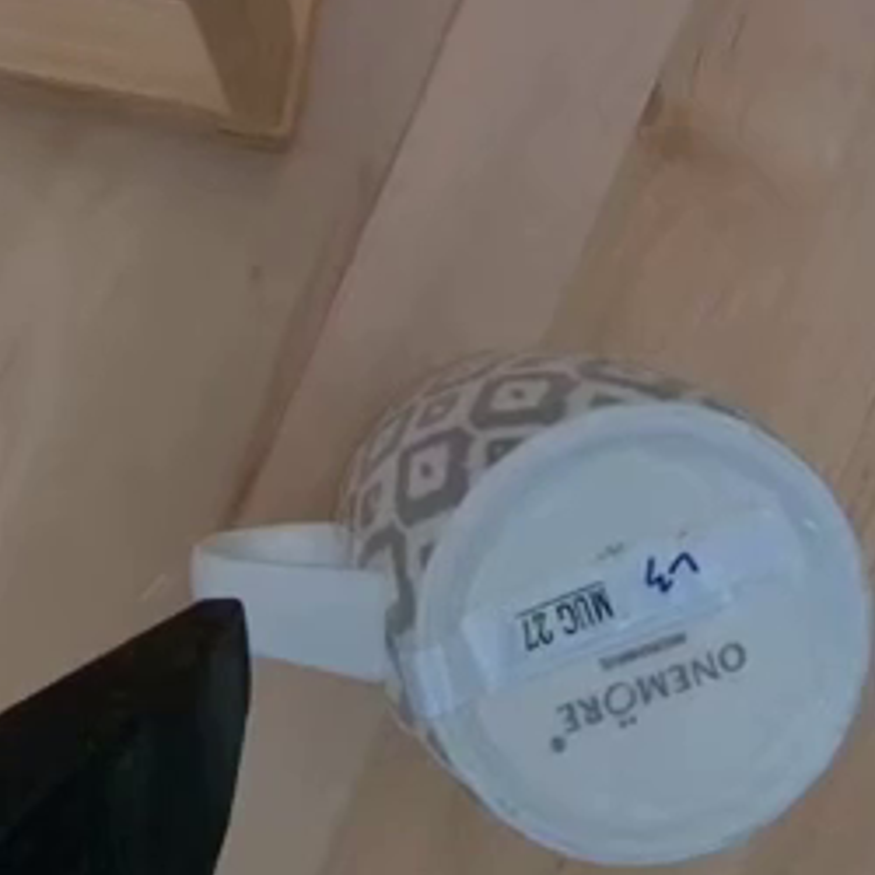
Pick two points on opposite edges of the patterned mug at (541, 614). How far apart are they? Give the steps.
Real size ≈ 5.9 cm
Opposite edges: (440, 761), (694, 396)
Apparent size = sqrt((694 - 440)^2 + (761 - 396)^2) = 445 px
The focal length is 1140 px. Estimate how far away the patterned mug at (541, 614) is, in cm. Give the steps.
Distance = focal length * real size / apparent size = 1140 * 5.9 / 445 = 15.1 cm
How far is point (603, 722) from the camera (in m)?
0.156
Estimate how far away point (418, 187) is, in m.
0.248
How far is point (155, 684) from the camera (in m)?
0.084
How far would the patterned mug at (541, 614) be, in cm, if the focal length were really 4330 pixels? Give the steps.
Distance = focal length * real size / apparent size = 4330 * 5.9 / 445 = 57.4 cm
